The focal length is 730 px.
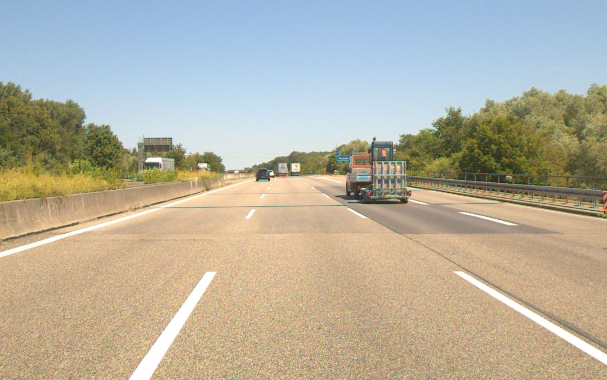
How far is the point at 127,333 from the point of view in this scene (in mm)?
6979

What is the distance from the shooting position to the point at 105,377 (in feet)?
18.1

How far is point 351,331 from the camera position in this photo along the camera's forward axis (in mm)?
7086

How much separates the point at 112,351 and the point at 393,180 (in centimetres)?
2621

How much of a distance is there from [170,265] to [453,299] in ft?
16.4

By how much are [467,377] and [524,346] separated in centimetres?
118

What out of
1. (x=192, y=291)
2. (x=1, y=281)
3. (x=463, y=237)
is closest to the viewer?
(x=192, y=291)

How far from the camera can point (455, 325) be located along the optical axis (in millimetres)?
7365

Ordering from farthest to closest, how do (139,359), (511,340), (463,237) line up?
1. (463,237)
2. (511,340)
3. (139,359)

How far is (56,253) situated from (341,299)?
6914 millimetres

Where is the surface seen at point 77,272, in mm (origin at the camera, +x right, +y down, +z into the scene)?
(-3480, 1202, 11213)

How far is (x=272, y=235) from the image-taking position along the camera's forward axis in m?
17.2

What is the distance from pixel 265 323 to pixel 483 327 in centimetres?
217

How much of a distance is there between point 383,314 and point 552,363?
2273 mm

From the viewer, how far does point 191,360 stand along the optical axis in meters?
5.91

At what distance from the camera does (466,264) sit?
471 inches

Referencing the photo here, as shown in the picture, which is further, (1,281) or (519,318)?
(1,281)

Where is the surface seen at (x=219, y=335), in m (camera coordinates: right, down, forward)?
(-0.79, 1.30, 6.87)

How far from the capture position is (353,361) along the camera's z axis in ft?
19.4

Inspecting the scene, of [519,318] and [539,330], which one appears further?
[519,318]

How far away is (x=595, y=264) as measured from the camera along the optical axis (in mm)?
12012

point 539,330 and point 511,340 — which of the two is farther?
point 539,330

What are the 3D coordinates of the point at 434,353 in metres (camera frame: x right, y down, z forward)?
(1.11, 1.32, 6.19)
